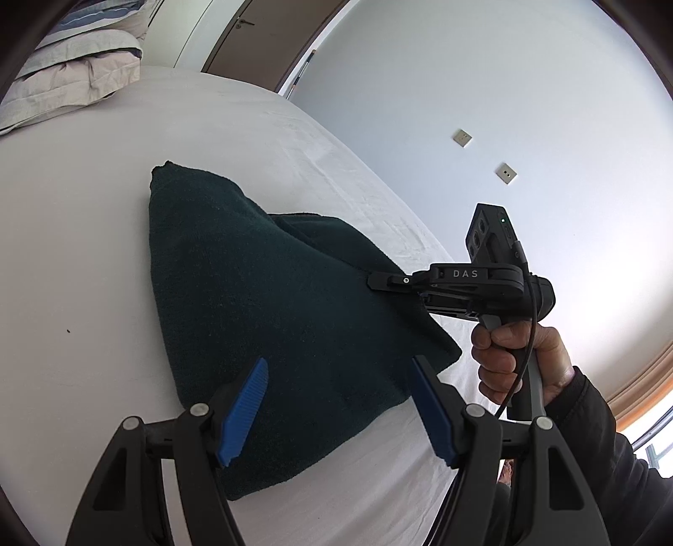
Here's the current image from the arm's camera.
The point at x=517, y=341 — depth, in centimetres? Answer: about 17.1 centimetres
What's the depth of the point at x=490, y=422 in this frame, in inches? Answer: about 2.5 inches
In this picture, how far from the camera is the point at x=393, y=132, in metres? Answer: about 1.415 metres
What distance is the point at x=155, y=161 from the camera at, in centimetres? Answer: about 26.5 centimetres
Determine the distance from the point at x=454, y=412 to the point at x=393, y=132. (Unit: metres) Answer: about 1.740 metres
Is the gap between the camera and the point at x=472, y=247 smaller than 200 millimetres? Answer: no
